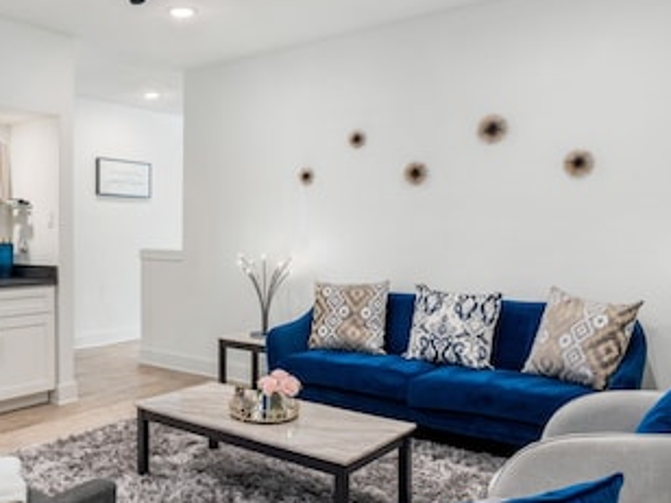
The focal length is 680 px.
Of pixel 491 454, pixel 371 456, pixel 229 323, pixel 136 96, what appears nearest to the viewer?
pixel 371 456

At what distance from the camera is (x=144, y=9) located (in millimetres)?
4236

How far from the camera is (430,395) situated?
399 cm

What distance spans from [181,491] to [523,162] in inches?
111

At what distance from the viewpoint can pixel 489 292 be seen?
4614mm

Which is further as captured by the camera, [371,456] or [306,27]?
[306,27]

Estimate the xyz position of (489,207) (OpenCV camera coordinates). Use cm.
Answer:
(93, -29, 459)

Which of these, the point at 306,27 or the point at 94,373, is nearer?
the point at 306,27

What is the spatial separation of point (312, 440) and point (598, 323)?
70.0 inches

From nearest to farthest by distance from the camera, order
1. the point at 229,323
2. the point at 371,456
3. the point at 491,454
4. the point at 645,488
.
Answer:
the point at 645,488, the point at 371,456, the point at 491,454, the point at 229,323

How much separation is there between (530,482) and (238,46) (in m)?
3.94

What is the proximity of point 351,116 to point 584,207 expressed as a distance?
1.69 m

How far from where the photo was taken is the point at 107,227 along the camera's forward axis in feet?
24.0

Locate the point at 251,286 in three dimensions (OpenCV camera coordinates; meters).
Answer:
(-0.71, 0.28, 5.61)

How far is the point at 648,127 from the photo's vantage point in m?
4.12

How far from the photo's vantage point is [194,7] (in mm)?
4235

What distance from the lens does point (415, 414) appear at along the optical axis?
4.12 metres

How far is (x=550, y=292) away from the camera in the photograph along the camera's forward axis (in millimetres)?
4383

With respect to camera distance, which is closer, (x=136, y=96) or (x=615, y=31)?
(x=615, y=31)

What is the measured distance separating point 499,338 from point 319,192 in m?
1.71

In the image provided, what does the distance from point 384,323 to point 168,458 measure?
1.72 m

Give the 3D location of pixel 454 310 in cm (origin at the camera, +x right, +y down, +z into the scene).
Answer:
(68, 35, 440)

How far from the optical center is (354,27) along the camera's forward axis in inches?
194
